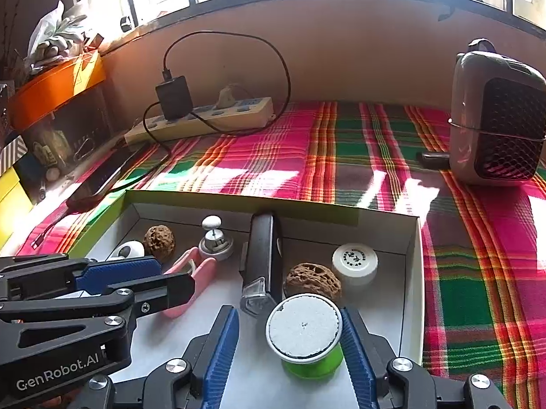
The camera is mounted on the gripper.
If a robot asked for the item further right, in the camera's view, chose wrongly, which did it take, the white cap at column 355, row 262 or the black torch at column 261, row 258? the black torch
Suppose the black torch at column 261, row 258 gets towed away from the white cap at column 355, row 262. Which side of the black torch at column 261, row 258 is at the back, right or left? right
